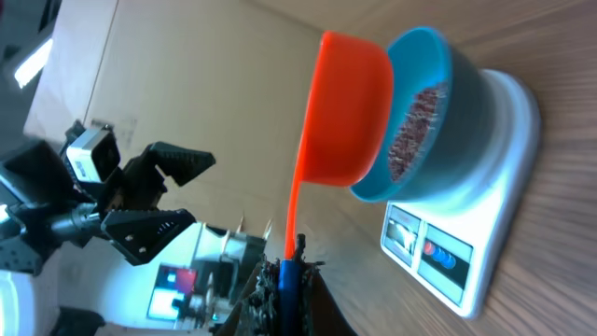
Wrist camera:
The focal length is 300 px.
the point at (197, 217) camera distance ... 109.6cm.
the point at (400, 272) vs the point at (498, 139) closest ... The point at (498, 139).
the point at (270, 212) distance from lens ... 114.5cm.
camera range to the point at (93, 77) ... 90.1cm.
camera range to the point at (146, 297) ... 342.6cm.
viewer distance to the point at (234, 191) ... 110.3cm.
the point at (270, 212) → the point at (93, 77) length ... 71.8cm.
distance from the point at (146, 297) to the point at (400, 272) ... 381.2cm.
